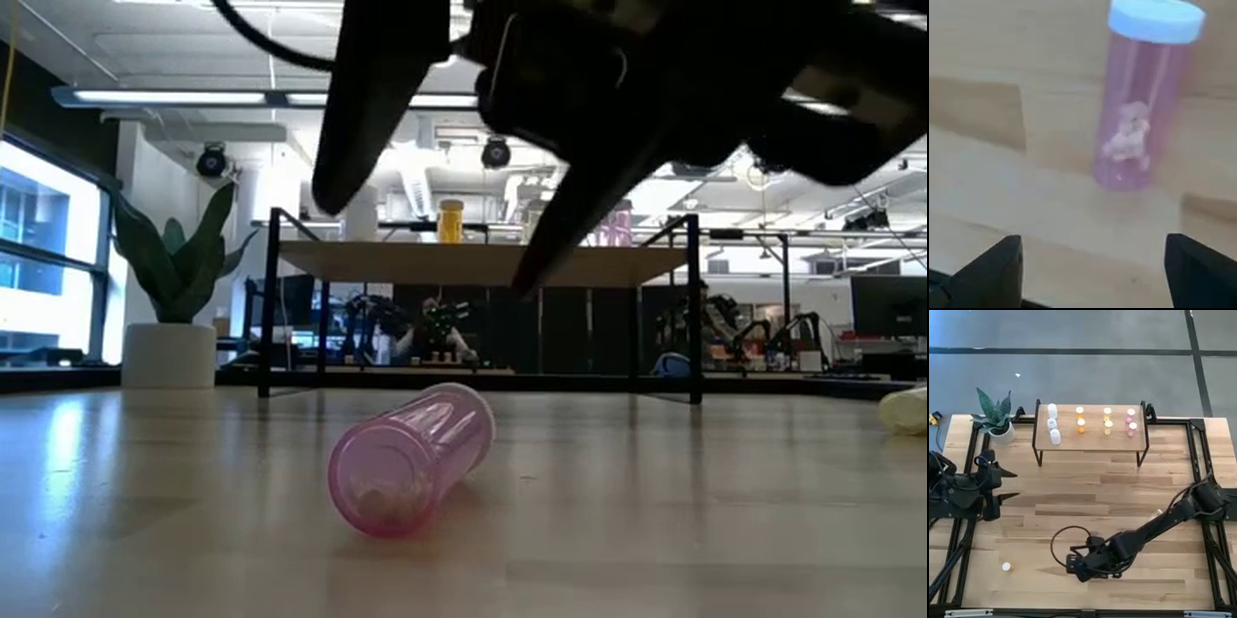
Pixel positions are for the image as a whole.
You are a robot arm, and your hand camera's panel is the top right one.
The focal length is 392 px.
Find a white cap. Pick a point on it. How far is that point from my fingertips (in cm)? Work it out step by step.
Where the fingertips would meet: pixel (1100, 250), depth ≈ 10.9 cm
White cap: pixel (1154, 17), depth ≈ 10.5 cm
Forward = object depth - fingertip depth = 10.5 - 10.9 = -0.4 cm
Right of the fingertips ≈ 1.4 cm
Down from the fingertips ≈ -6.3 cm
Straight-line distance = sqrt(forward^2 + right^2 + down^2) = sqrt((-0.4)^2 + 1.4^2 + (-6.3)^2) = 6.5 cm
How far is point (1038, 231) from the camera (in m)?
0.195
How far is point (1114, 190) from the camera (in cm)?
16.4
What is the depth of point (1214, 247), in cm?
15.6
